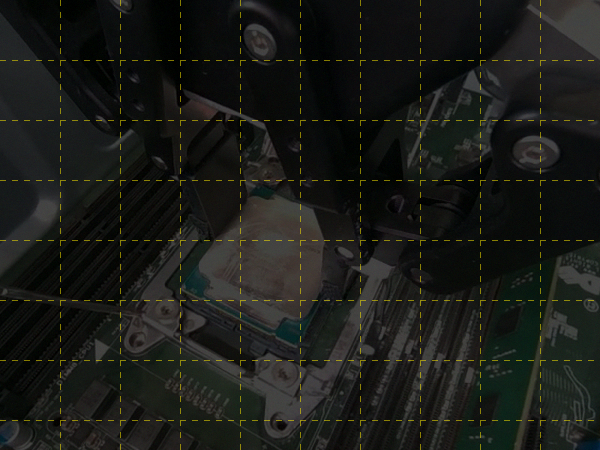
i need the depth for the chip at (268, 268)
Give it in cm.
14
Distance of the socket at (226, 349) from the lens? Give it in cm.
14
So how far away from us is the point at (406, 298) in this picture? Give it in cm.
15
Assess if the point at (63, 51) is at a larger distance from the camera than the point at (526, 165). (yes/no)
Yes
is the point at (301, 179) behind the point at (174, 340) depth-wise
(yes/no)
No
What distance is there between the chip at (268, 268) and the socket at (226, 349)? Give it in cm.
3
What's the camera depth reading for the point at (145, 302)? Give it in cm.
15
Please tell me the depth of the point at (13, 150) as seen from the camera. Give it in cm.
15
